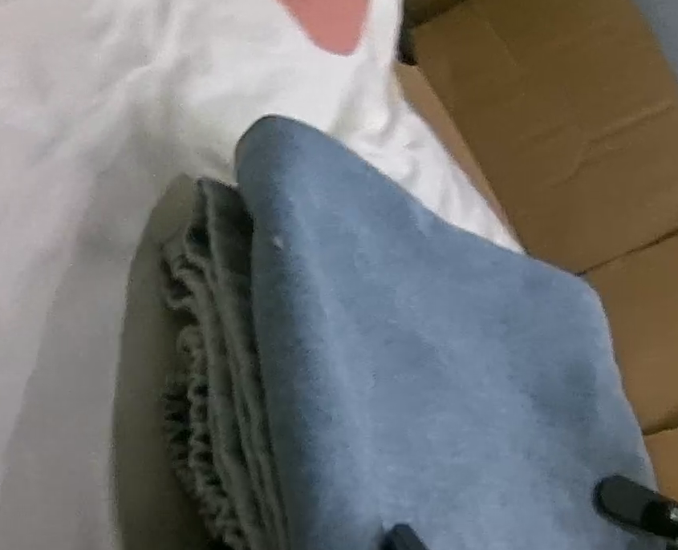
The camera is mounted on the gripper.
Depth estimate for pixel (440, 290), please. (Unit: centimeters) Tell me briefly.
Roughly 20.9 cm.
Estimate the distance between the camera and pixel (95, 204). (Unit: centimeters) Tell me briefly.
Around 16.5 cm.
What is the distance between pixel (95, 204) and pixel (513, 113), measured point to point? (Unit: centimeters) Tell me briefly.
Looks like 46.1 cm.
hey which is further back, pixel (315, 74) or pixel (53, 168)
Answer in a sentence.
Pixel (315, 74) lies farther out.
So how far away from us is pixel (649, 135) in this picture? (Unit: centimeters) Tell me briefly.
48.8 cm or so.
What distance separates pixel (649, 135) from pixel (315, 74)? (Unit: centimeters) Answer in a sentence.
My estimate is 36.7 cm.
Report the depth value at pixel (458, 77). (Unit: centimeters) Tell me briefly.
Approximately 54.3 cm.
